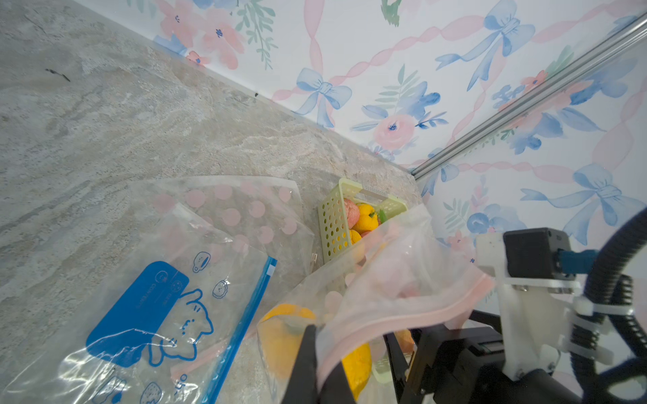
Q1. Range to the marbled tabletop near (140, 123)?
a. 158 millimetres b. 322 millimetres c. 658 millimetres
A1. b

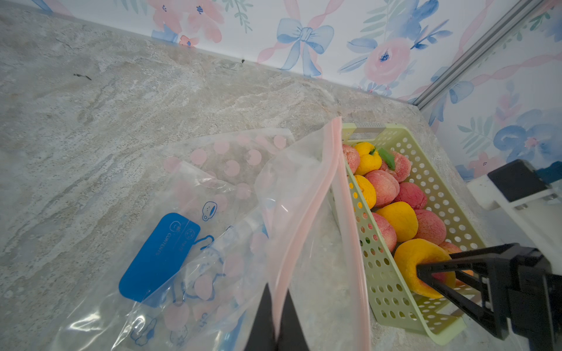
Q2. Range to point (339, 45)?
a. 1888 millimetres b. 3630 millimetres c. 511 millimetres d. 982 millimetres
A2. c

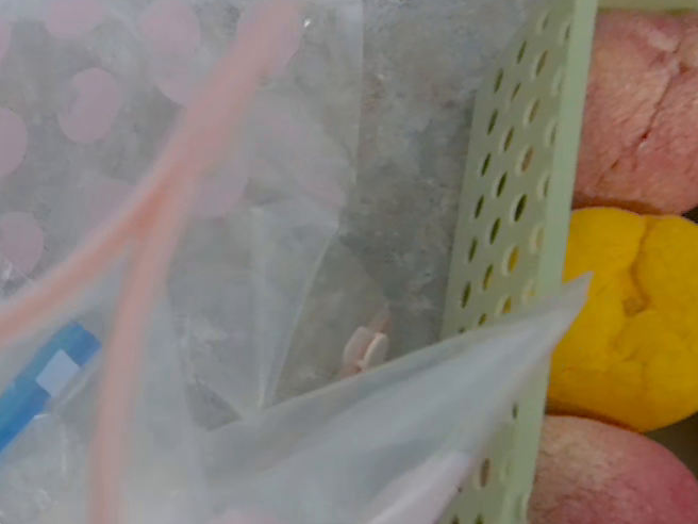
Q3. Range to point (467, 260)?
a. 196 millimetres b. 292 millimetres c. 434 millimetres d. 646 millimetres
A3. b

